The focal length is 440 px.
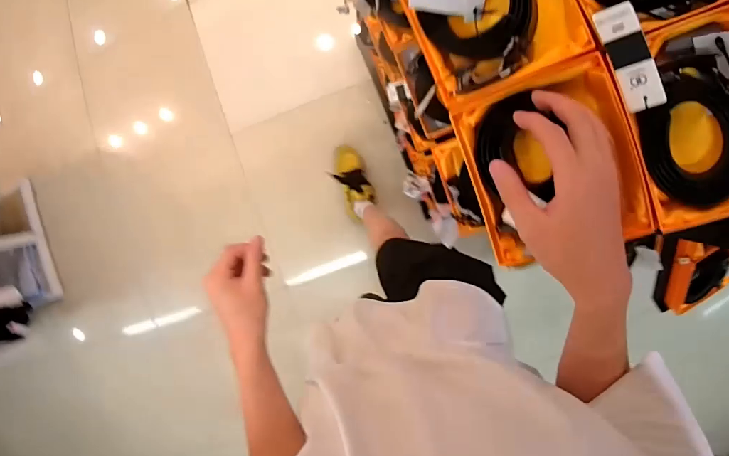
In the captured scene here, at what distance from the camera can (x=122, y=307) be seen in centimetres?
169.1

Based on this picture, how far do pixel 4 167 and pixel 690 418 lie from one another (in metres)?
2.658

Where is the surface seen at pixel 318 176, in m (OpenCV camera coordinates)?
(-0.157, -0.178, 1.498)

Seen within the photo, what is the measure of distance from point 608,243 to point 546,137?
9.1 cm

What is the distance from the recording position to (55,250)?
169.9 cm

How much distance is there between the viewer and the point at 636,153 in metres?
0.292

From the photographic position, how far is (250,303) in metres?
0.469

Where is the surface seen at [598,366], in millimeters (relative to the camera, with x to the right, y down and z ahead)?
(196, 116, 315)

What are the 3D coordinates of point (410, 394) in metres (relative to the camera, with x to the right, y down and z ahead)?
(0.043, 0.149, 0.371)

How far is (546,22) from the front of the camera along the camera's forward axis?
1.103 feet

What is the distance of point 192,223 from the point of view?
159.2 centimetres

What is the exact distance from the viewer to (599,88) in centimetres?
31.0

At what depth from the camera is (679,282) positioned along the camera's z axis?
0.615 metres

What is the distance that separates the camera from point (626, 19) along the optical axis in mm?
256
